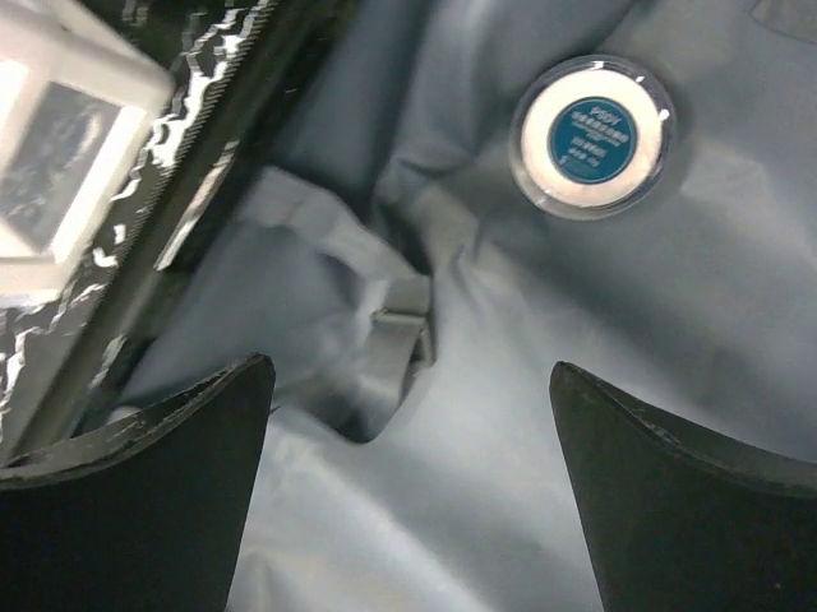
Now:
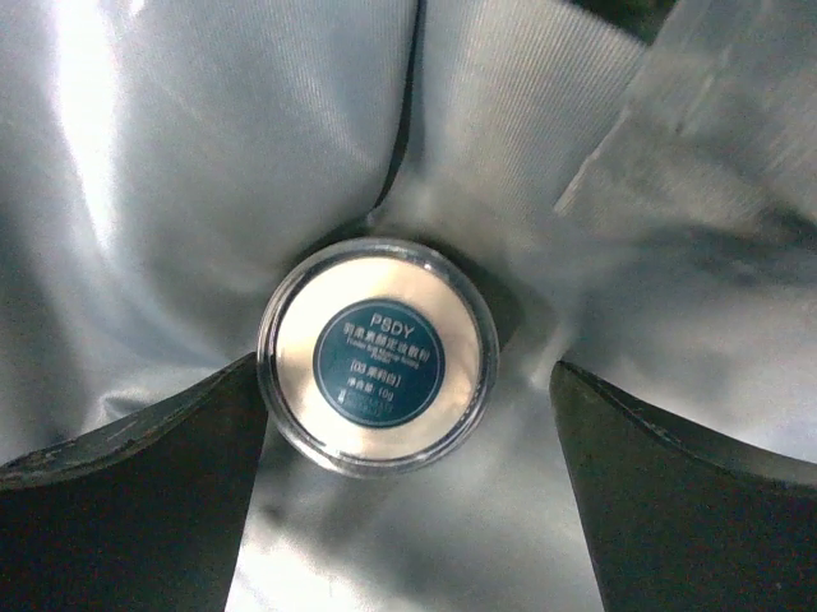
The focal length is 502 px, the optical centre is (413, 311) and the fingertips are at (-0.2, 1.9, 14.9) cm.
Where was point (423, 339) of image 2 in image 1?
[625, 127]
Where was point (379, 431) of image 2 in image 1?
[583, 186]
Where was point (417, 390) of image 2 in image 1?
[614, 161]
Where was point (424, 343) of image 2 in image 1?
[625, 130]
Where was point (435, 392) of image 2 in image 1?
[626, 164]
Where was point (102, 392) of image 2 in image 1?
[396, 152]
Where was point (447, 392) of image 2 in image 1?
[633, 166]
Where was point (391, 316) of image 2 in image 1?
[606, 109]
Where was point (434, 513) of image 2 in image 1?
[614, 252]
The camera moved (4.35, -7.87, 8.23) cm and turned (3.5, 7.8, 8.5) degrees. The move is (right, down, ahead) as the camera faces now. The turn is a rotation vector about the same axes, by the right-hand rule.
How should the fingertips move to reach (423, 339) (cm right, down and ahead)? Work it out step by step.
Same point in image 1: (625, 127)
Lens distortion: small
Without the rotation = (625, 127) rotated by (-3.5, -7.8, -8.5) degrees = (520, 146)
Parallax in y = 146 - 339 = -193 px
Pixels from centre = 146 - 311 = -165 px
Depth = (focal length · move down - pixels from centre · move ahead) / parallax = (502 · (-7.87) - (-165) · 8.23) / (-193) = (-3950.74 - (-1357.95)) / (-193) = -2592.79 / (-193) = 13.4 cm
Right of the camera = (x - centre x) · depth / focal length = (423 - 413) · 13.4 / 502 = 0.3 cm
Down from the camera = (y - centre y) · depth / focal length = (339 - 311) · 13.4 / 502 = 0.7 cm
From the fingertips = (right, down, depth) - fingertips = (0.3, 0.7, 13.4) - (-0.2, 1.9, 14.9) = (0.5, -1.2, -1.5) cm
Between the fingers? no
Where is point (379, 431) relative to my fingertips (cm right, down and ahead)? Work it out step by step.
Same point in image 1: (583, 186)
Lens distortion: small
Without the rotation = (583, 186) rotated by (-3.5, -7.8, -8.5) degrees = (491, 204)
Parallax in y = 204 - 431 = -227 px
Pixels from centre = 204 - 311 = -107 px
Depth = (focal length · move down - pixels from centre · move ahead) / parallax = (502 · (-7.87) - (-107) · 8.23) / (-227) = (-3950.74 - (-880.61)) / (-227) = -3070.13 / (-227) = 13.5 cm
Right of the camera = (x - centre x) · depth / focal length = (379 - 413) · 13.5 / 502 = -0.9 cm
Down from the camera = (y - centre y) · depth / focal length = (431 - 311) · 13.5 / 502 = 3.2 cm
From the fingertips = (right, down, depth) - fingertips = (-0.9, 3.2, 13.5) - (-0.2, 1.9, 14.9) = (-0.7, 1.3, -1.4) cm
Between the fingers? yes
